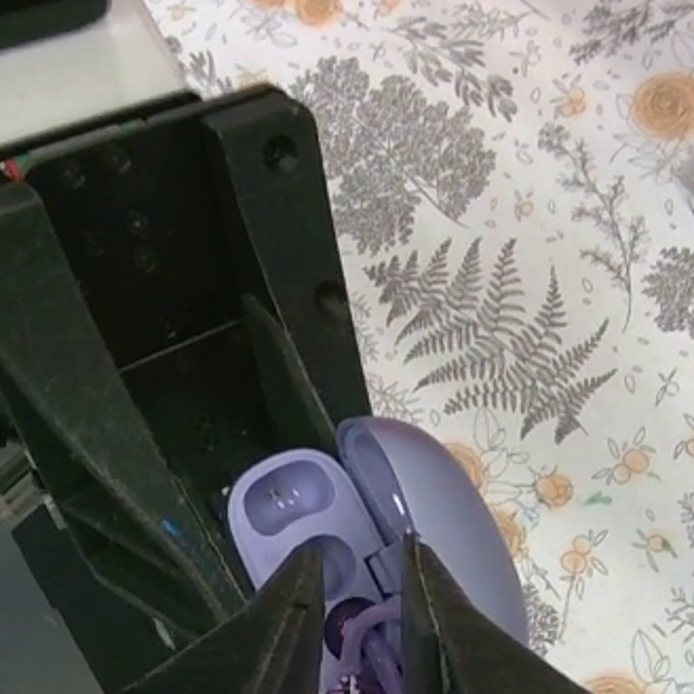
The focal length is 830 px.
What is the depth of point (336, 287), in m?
0.185
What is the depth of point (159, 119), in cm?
17.1
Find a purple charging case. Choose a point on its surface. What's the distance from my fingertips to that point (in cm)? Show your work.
Where the fingertips would meet: pixel (362, 561), depth ~ 14.9 cm
Purple charging case: pixel (395, 488), depth ~ 15.3 cm
Ahead = object depth - fingertip depth = 15.3 - 14.9 = 0.4 cm
Right of the fingertips ~ 0.6 cm
Down from the fingertips ~ -1.3 cm
Distance = sqrt(ahead**2 + right**2 + down**2) = sqrt(0.4**2 + 0.6**2 + (-1.3)**2) = 1.5 cm
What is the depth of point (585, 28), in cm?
47.6
